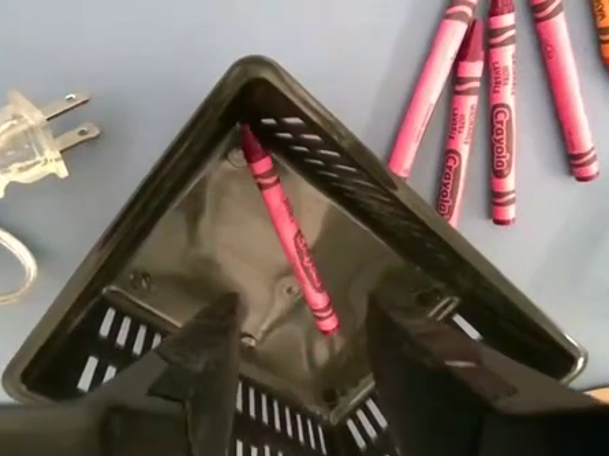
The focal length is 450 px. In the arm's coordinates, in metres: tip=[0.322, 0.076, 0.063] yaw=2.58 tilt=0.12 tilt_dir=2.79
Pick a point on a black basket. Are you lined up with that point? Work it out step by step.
Black basket: pixel (165, 260)
Going straight down, the gripper lands at: (265, 235)
Error right in the picture ≈ -0.039 m
Error up in the picture ≈ -0.008 m
Picture right, in the arm's axes = (cos(yaw), sin(yaw)) = (cos(2.58), sin(2.58)) = (-0.846, 0.533)
Picture up, in the arm's axes = (-sin(yaw), cos(yaw)) = (-0.533, -0.846)
Move = error right × picture right + error up × picture up = -0.039 × (-0.846, 0.533) + (-0.008) × (-0.533, -0.846) = (0.037, -0.014) m
New position = tip + move = (0.322, 0.076) + (0.037, -0.014) = (0.359, 0.062) m
Distance to move = √(0.037² + (-0.014)²) = 0.040 m
Lined up (within 0.02 m)? 0.040 ≥ 0.02, so no
